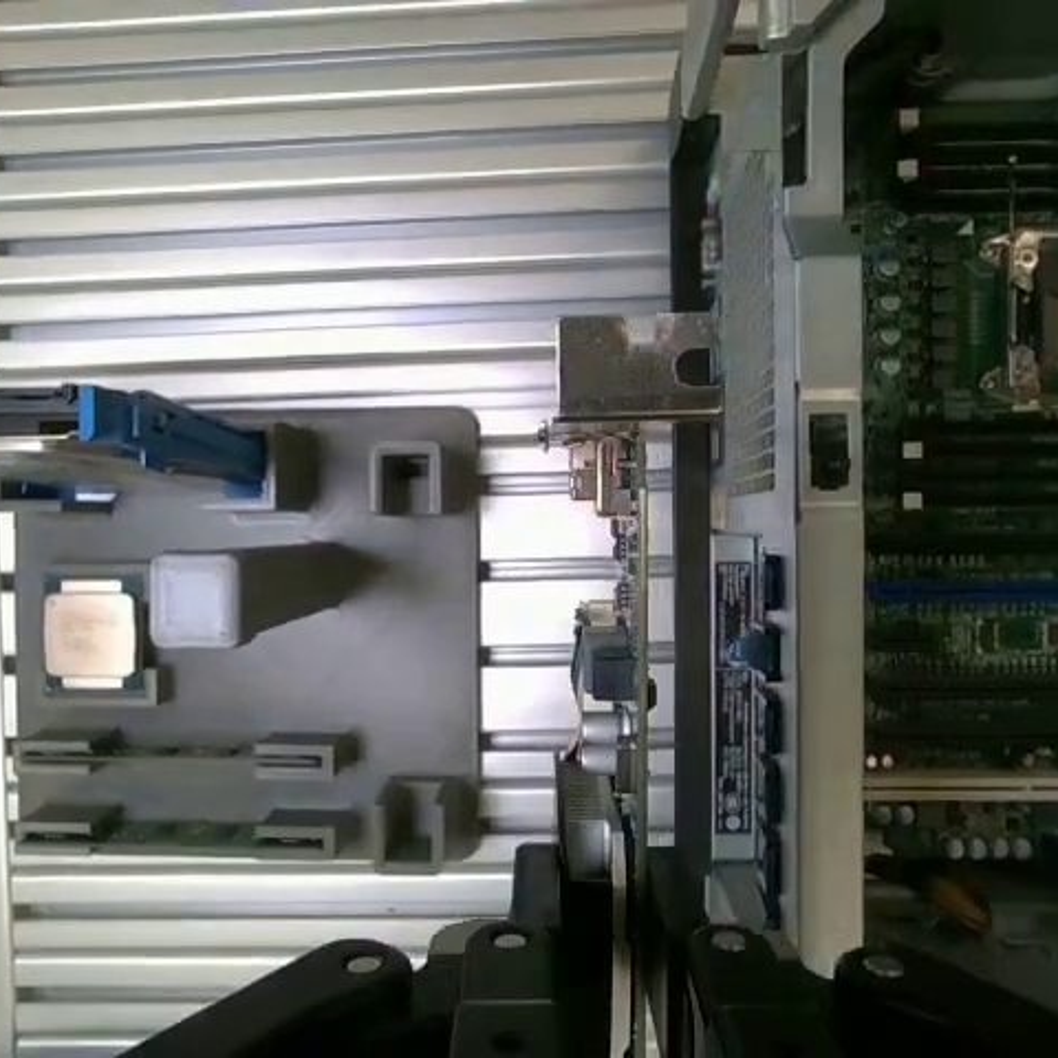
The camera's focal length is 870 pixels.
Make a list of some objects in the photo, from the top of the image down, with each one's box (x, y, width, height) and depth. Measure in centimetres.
gray plastic tray: [15, 410, 463, 461], 39.2 cm
white plastic cube: [150, 553, 95, 95], 25.4 cm
CPU processor: [35, 566, 121, 139], 38.1 cm

